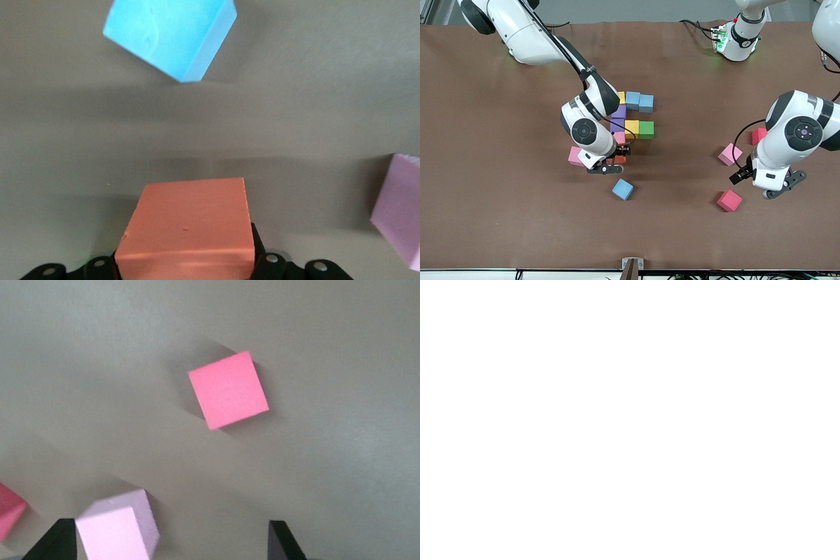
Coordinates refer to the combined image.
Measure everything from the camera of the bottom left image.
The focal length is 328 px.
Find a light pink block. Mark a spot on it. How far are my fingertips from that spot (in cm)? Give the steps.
Where the fingertips would meet: pixel (171, 539), depth ≈ 16.4 cm
Light pink block: pixel (121, 533), depth ≈ 33.0 cm
Forward = object depth − fingertip depth = 33.0 − 16.4 = 16.6 cm
Right of the fingertips ≈ -6.2 cm
Down from the fingertips ≈ 5.8 cm
Straight-line distance = √(forward² + right² + down²) = √(16.6² + (-6.2)² + 5.8²) = 18.6 cm
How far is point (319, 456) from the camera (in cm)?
36.5
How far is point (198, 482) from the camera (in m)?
0.38
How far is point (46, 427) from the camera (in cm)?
39.0
